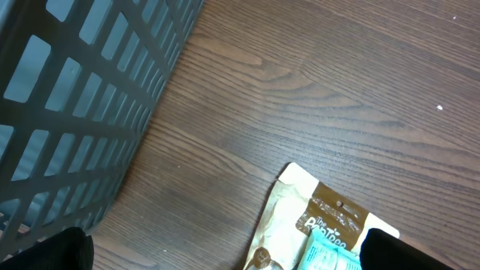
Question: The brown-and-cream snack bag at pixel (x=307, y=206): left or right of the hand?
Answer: right

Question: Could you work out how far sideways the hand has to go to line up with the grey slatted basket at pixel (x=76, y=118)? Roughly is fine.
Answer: 8 centimetres to the left

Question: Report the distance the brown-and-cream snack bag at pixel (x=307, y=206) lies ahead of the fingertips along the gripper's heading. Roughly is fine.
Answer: around 18 centimetres

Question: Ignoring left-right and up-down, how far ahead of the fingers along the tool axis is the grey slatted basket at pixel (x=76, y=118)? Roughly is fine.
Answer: around 8 centimetres

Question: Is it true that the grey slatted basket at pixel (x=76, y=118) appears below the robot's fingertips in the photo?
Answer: no

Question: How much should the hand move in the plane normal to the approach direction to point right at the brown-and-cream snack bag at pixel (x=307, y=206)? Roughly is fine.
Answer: 10 centimetres to the right; 12 centimetres down

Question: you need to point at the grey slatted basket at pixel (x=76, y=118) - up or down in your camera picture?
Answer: up

